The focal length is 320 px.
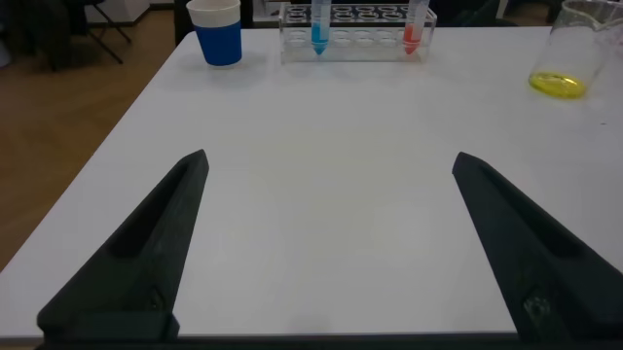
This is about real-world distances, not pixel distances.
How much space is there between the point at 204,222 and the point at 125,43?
275.2 centimetres

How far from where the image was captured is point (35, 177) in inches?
53.32

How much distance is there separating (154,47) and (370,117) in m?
2.50

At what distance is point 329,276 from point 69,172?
1.56 m

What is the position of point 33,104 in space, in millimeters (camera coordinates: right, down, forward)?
(-1572, -402, 1797)

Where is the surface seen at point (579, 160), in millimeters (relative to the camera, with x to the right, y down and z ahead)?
(295, -14, 335)

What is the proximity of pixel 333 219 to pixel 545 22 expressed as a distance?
11.190 ft

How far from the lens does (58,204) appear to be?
0.968 feet

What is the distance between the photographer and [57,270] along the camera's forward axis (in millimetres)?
247

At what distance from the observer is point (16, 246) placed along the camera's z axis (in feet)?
3.62

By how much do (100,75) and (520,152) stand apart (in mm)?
2417

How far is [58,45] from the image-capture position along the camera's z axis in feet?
6.46

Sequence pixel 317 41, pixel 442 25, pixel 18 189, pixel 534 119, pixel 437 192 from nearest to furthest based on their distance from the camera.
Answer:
pixel 437 192 < pixel 534 119 < pixel 317 41 < pixel 442 25 < pixel 18 189

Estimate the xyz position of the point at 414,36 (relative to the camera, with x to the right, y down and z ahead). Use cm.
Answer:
(17.0, -21.5, 48.9)

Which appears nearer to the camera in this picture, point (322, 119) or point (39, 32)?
point (322, 119)

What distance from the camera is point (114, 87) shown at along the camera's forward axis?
1923 millimetres

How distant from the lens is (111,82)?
6.518ft

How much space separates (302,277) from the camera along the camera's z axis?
24.2cm

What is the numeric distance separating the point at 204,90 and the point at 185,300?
30.9 centimetres

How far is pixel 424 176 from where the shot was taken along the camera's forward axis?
1.049ft

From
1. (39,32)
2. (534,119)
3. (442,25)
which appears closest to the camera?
(534,119)

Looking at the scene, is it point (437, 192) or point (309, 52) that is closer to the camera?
point (437, 192)

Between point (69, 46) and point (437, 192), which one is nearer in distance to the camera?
point (437, 192)
